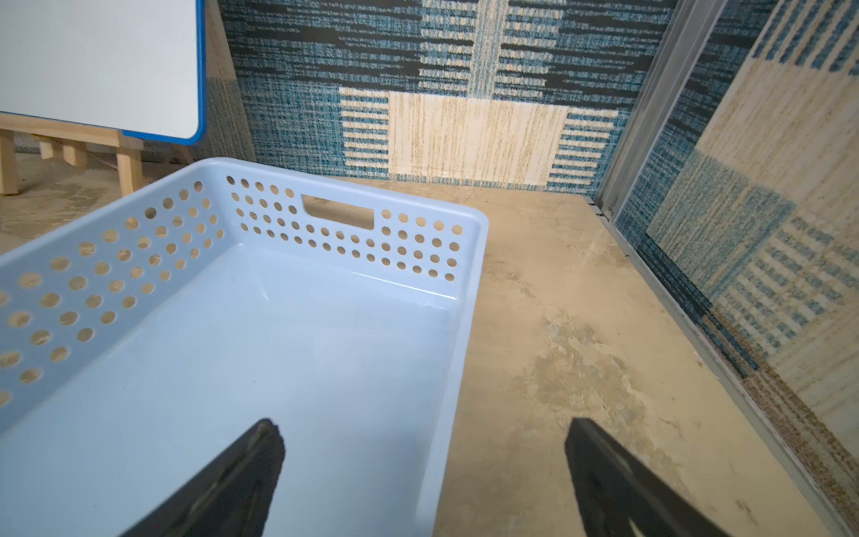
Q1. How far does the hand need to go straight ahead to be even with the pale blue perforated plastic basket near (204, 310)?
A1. It's 0.143 m.

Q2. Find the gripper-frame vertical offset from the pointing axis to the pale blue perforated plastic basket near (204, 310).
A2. Shift 0.054 m down.

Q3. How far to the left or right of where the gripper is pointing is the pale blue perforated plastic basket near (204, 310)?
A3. Estimate: 0.184 m to the left.

